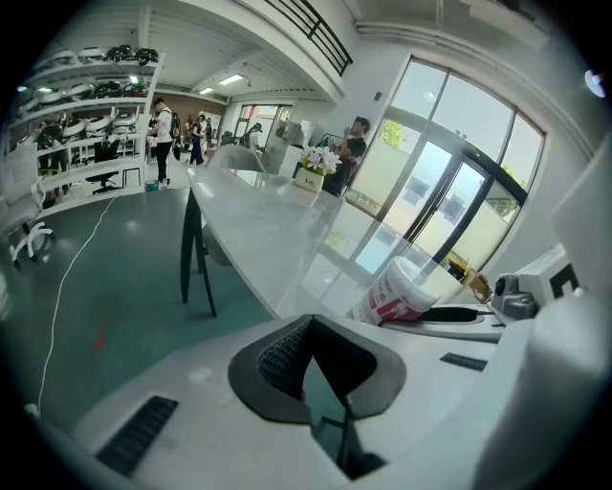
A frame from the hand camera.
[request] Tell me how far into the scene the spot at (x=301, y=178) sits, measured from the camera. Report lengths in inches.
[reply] 22.4
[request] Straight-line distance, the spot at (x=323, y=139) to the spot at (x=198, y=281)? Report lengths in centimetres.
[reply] 325.8
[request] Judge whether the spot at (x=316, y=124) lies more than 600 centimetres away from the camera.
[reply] Nope
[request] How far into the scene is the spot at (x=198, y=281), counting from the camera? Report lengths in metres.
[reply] 0.780
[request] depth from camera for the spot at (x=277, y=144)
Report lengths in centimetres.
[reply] 300.4
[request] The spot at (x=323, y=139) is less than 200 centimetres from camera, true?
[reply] Nope
